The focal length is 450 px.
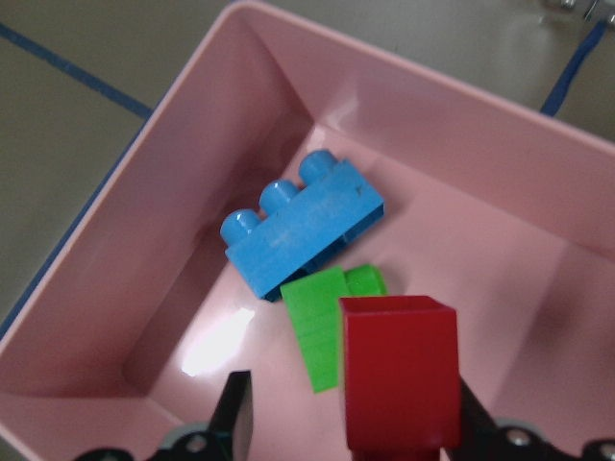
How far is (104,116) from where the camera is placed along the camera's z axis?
1.158 ft

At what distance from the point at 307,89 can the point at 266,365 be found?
17.6 cm

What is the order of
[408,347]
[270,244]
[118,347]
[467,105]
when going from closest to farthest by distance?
1. [408,347]
2. [467,105]
3. [270,244]
4. [118,347]

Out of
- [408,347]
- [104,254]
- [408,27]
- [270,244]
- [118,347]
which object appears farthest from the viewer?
[408,27]

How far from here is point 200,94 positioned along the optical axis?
9.53 inches

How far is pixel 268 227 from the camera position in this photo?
270 millimetres

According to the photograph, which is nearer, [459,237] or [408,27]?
[459,237]

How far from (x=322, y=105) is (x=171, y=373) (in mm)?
201

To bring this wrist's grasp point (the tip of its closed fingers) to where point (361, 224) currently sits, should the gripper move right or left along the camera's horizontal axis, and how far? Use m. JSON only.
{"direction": "right", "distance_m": 0.021}

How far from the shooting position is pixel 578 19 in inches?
12.03

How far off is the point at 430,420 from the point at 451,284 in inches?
6.53

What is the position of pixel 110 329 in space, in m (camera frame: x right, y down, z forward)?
(-0.121, 0.061, 0.272)

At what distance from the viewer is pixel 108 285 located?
9.86 inches

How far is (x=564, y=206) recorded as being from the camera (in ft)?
0.783

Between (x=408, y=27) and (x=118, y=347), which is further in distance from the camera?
(x=408, y=27)

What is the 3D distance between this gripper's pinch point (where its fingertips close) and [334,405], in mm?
123

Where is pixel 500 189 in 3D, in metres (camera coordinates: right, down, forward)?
(0.111, -0.024, 0.261)

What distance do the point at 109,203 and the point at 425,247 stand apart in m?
0.186

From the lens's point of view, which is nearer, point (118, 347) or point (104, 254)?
point (104, 254)

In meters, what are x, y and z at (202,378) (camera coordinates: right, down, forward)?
(-0.070, 0.096, 0.290)

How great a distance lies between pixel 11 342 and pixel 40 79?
25.7 centimetres

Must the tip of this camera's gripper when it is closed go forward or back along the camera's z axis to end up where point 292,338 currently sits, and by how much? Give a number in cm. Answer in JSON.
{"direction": "forward", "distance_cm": 12.7}

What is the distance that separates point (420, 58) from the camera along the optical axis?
32.0 cm

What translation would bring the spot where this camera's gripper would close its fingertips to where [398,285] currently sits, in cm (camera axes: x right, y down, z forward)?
(4.4, -2.3, 12.3)

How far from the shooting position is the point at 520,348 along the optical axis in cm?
26.3

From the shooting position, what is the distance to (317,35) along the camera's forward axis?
0.727ft

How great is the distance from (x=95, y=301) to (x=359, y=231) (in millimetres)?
160
